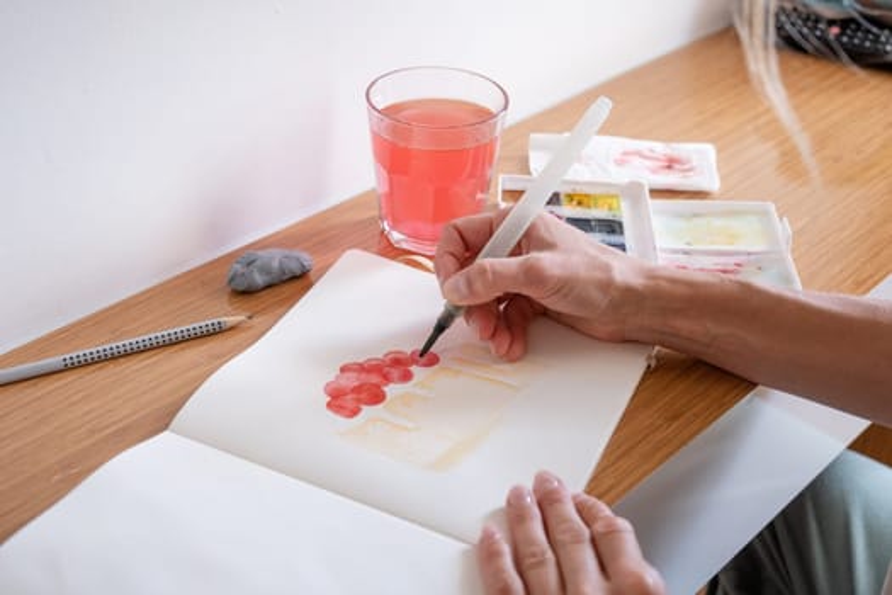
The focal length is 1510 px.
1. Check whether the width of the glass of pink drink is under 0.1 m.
yes
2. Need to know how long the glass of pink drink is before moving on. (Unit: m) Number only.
0.104
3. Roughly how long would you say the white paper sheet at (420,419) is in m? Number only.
0.203
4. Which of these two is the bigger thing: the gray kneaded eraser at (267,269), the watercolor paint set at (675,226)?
watercolor paint set
